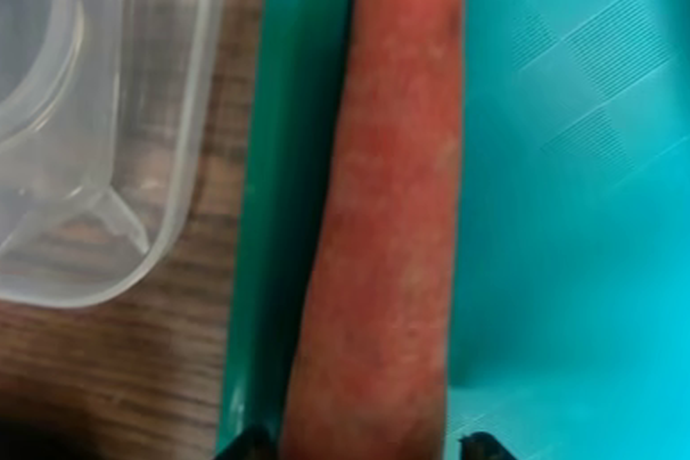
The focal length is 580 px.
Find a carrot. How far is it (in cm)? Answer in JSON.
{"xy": [362, 430], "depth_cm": 8.6}
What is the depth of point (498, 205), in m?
0.101
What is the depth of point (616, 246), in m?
0.101
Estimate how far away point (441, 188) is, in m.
0.083
